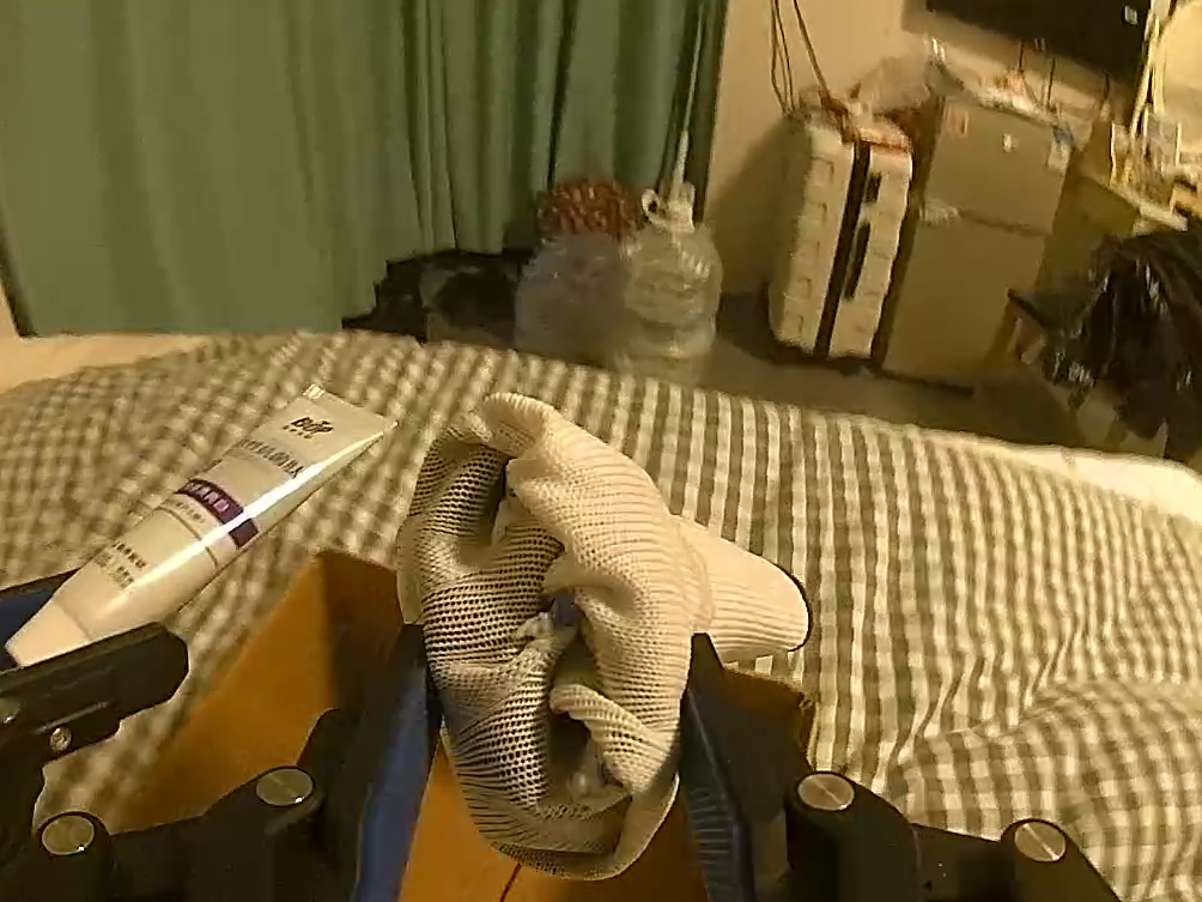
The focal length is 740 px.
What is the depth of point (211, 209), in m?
1.206
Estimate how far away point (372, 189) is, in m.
1.965
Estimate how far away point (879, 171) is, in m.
1.555
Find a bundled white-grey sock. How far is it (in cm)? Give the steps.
Pixel: (558, 592)
Opposite edges: (403, 525), (677, 737)
Span in the image = √((677 − 403)² + (737 − 525)²) = 346 px
True span ≈ 5.6 cm
Distance from the camera = focal length × true span / span in the image = 740 × 5.6 / 346 = 12.0 cm
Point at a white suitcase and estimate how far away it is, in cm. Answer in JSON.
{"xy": [844, 197], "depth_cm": 161.9}
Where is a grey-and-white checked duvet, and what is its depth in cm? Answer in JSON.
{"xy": [1024, 640], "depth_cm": 39.1}
